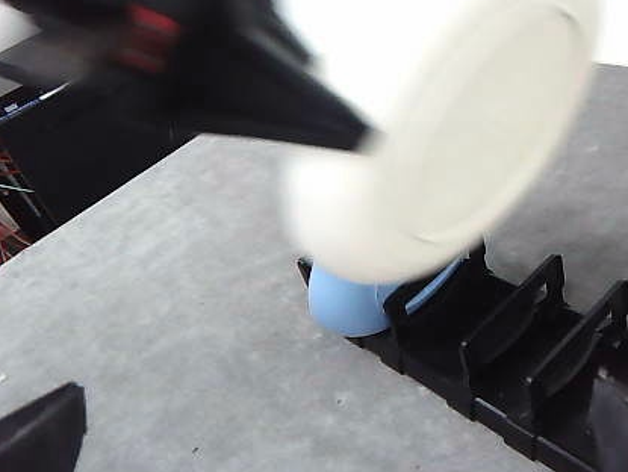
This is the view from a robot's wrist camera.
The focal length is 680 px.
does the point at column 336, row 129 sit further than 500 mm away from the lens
no

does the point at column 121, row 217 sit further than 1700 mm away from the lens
no

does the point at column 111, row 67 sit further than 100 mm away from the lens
yes

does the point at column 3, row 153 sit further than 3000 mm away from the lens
no

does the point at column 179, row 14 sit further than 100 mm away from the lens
yes

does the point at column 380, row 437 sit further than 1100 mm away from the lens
no

